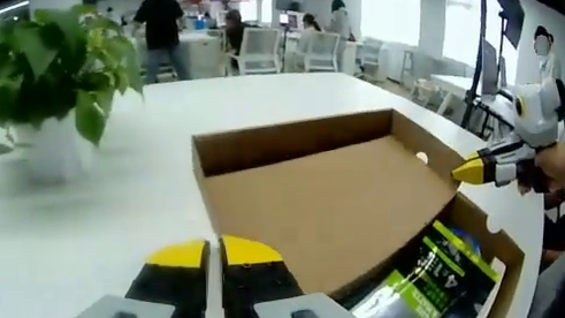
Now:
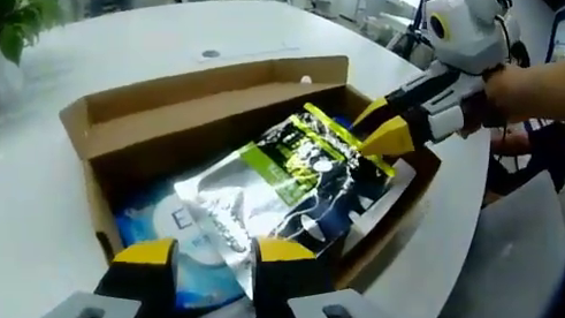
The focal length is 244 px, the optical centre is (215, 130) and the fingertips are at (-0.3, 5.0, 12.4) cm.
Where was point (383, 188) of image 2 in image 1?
[489, 292]
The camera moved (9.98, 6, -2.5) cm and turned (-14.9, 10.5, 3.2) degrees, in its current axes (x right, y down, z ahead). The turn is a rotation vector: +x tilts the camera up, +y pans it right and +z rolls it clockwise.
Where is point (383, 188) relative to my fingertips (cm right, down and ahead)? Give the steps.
In image 1: (489, 292)
Lens distortion: too large to triangulate
Estimated depth ≈ 16.5 cm
Right of the camera ≈ 14.2 cm
Down from the camera ≈ 4.9 cm
From the fingertips = (right, down, depth) − fingertips = (14.2, 4.9, 16.5) − (-0.3, 5.0, 12.4) = (14.5, -0.1, 4.1) cm
If I closed now, would that point be between the fingertips? no
